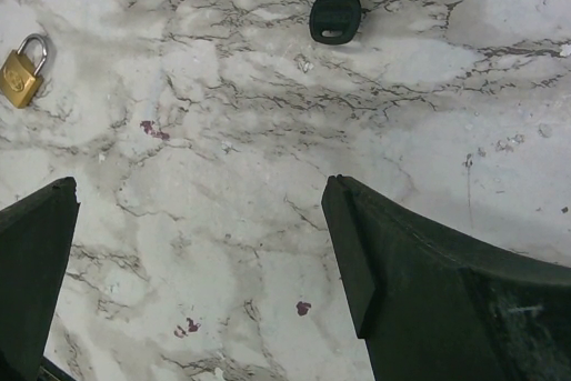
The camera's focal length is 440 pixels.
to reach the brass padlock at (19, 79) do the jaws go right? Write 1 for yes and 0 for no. 0
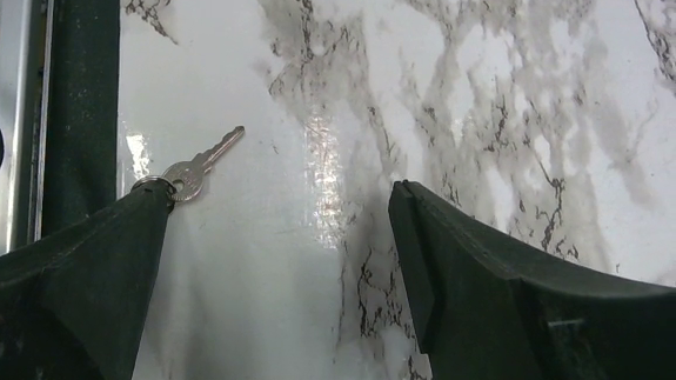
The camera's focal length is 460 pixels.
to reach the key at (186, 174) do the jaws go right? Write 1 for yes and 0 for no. 0
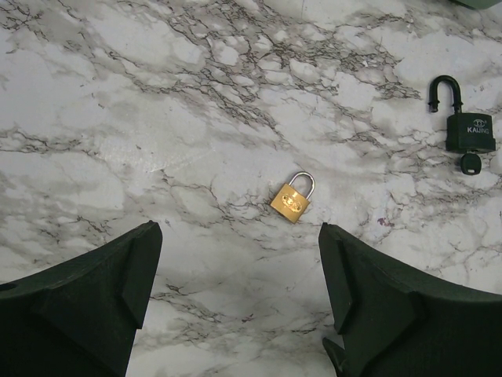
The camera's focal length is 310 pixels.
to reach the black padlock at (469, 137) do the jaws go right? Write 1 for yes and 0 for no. 1
